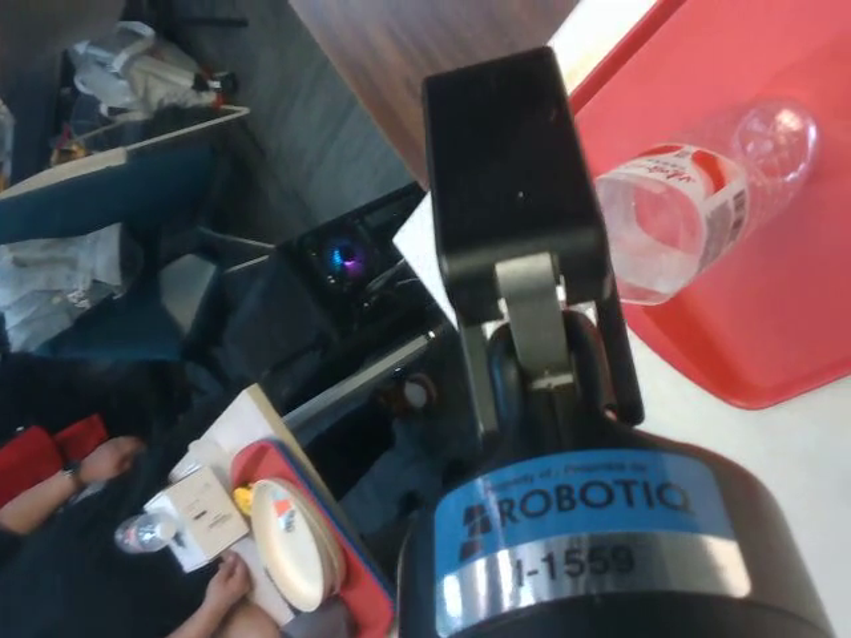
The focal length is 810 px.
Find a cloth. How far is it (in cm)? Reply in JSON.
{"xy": [55, 279], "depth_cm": 186.9}
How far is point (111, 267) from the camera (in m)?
1.890
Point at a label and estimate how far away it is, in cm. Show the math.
Location: (701, 173)
Edges: (655, 148), (737, 236)
Size in the image = √((737 − 655)² + (236 − 148)²) = 120 px
True size ≈ 6.2 cm
Distance from the camera = focal length × true size / size in the image = 810 × 6.2 / 120 = 41.9 cm
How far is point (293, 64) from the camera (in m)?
2.039
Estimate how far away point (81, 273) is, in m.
1.886
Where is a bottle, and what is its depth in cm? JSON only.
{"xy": [146, 532], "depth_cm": 140.2}
